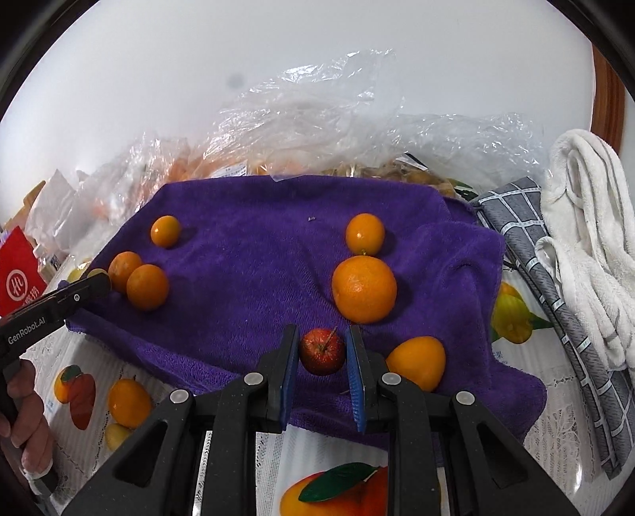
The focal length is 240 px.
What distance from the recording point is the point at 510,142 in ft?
0.528

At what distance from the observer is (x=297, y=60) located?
0.781 ft

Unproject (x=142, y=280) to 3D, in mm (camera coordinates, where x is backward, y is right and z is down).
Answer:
(-153, -140, 8)

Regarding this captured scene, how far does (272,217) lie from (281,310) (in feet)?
0.381

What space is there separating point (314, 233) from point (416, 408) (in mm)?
181

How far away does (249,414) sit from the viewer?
6.2 centimetres

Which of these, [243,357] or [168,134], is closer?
[243,357]

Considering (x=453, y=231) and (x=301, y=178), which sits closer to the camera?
(x=453, y=231)

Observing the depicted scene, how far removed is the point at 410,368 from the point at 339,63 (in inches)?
11.34

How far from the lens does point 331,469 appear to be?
96mm

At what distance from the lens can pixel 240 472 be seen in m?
0.039

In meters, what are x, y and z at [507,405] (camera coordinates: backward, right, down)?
(-0.076, 0.086, 0.063)

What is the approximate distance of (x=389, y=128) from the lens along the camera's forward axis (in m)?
0.204

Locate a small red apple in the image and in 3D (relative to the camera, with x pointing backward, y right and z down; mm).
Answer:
(322, 351), at (-104, 0, 36)

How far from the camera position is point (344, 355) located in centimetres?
10.8

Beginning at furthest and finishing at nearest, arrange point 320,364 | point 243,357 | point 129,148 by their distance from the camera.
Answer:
point 129,148 > point 243,357 > point 320,364

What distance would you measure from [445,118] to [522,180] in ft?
0.430

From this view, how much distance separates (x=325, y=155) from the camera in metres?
0.238
